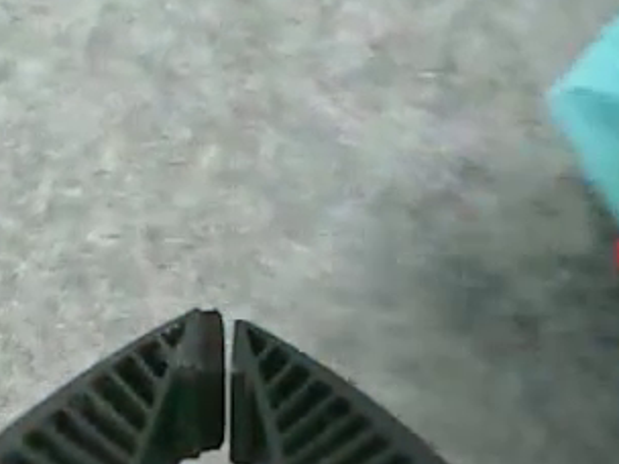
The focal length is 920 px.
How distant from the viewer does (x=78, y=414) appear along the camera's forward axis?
10.8cm

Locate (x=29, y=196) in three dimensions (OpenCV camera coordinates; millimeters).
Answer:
(-64, -8, 209)

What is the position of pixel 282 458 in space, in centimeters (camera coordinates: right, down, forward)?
(-0.3, 2.5, 10.3)

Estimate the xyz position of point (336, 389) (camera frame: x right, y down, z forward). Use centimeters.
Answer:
(0.3, 1.9, 11.3)

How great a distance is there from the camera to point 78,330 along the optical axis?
20.0cm

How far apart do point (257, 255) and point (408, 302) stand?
34 millimetres

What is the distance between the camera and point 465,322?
192 millimetres

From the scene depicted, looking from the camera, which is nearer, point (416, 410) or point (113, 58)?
point (416, 410)

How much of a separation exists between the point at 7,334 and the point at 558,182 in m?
0.124

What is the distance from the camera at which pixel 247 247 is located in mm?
201

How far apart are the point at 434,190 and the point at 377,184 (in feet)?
0.041

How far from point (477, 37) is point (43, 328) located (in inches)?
4.59

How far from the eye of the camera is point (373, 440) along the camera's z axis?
0.346ft

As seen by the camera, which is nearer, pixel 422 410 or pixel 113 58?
pixel 422 410

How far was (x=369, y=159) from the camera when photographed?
203mm

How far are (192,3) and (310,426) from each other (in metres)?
0.137

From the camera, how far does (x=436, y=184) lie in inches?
7.87

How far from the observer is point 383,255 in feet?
0.647

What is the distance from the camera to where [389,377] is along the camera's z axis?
0.625ft

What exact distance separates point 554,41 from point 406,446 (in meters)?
0.129
